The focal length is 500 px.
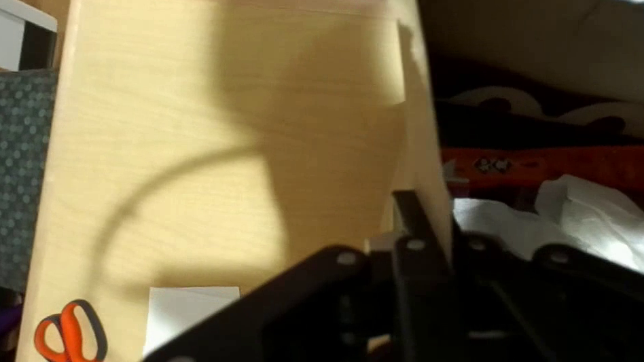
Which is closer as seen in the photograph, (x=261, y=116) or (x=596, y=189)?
(x=596, y=189)

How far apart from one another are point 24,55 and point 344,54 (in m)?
1.16

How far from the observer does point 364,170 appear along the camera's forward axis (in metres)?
0.49

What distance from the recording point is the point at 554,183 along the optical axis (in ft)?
0.87

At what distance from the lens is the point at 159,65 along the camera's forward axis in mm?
528

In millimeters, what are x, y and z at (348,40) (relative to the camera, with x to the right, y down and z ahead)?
(27, -140, 496)

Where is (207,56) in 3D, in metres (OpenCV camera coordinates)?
(-0.119, -0.129, 0.520)

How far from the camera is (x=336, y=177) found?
0.50 metres

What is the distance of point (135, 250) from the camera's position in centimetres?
53.1

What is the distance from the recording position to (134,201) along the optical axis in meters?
0.53

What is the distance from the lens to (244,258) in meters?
0.51

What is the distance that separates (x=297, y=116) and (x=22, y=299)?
4.050ft

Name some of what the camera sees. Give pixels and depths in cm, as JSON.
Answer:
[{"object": "white crumple", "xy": [614, 231], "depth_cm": 24.2}, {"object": "scissors", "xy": [75, 358], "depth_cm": 53.3}]

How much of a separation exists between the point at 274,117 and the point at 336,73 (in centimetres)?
7.7

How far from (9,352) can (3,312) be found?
0.344ft

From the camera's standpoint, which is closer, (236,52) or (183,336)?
(183,336)

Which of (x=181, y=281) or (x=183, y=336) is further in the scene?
(x=181, y=281)

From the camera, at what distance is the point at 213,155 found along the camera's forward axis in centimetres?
51.8
